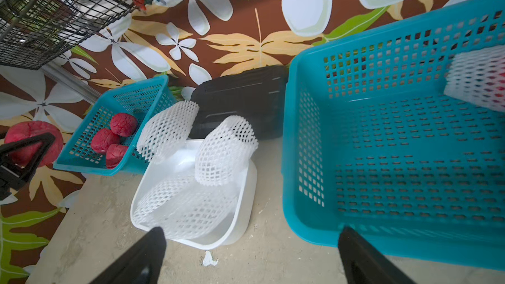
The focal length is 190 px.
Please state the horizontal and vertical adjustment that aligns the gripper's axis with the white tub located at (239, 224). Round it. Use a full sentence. It's 2 cm to the left and 15 cm down in the gripper's frame.
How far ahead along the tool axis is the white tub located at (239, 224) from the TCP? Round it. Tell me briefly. Estimated 12 cm.
